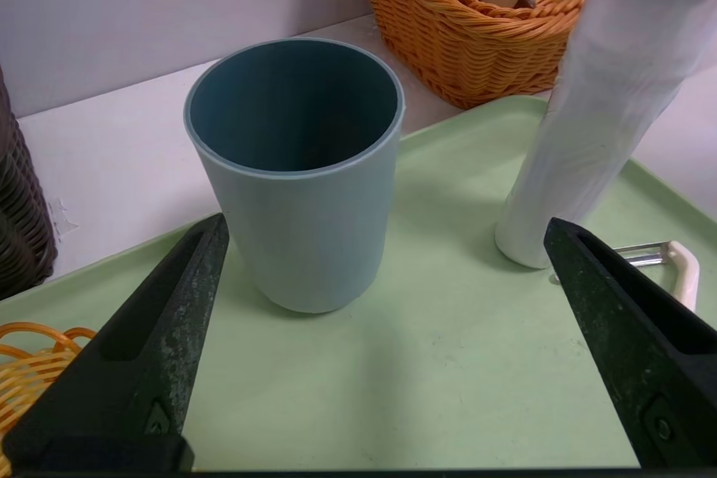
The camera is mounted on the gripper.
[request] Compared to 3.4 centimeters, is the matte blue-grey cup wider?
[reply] Yes
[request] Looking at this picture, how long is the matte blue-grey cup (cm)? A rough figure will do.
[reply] Roughly 11 centimeters
